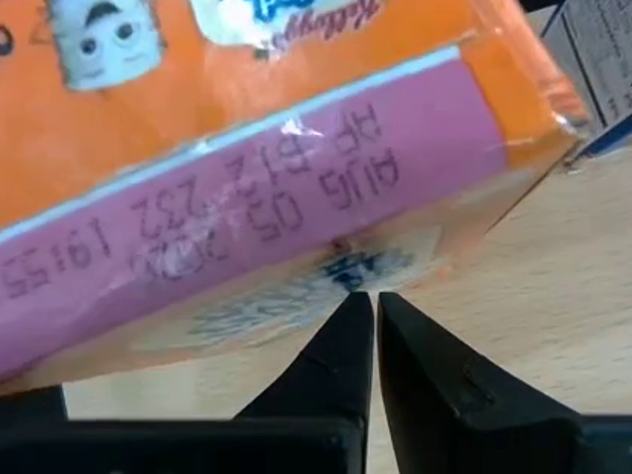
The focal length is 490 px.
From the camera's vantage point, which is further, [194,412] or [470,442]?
[194,412]

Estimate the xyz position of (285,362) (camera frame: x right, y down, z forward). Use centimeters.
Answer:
(-1.0, 4.2, 16.7)

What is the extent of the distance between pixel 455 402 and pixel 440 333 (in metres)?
0.022

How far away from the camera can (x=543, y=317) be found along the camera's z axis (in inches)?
6.13

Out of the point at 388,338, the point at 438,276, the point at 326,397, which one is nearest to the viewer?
the point at 326,397

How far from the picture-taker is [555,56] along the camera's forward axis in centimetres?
14.1

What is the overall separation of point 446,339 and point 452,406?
21 mm

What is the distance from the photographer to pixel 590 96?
0.419ft

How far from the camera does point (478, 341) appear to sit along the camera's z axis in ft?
0.518

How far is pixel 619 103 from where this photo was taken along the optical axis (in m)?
0.115

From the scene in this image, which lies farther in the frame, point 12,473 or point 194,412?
point 194,412

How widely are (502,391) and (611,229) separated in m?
0.119

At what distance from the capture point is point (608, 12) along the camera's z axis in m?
0.109

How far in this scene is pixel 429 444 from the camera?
6.7cm

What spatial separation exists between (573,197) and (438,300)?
0.056 m

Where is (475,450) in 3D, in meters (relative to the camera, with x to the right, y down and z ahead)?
(0.017, 0.023, 0.052)

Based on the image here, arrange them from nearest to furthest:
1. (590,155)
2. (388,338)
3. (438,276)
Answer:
(388,338) → (590,155) → (438,276)

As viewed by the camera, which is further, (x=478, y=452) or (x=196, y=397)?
(x=196, y=397)

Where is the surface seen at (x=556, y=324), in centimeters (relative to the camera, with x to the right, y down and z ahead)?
(7.8, 2.8, 15.5)

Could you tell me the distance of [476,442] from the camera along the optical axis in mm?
51

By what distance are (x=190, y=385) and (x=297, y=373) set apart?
114 millimetres

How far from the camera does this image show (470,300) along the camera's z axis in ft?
0.524

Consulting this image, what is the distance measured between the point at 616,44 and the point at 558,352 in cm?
9.3
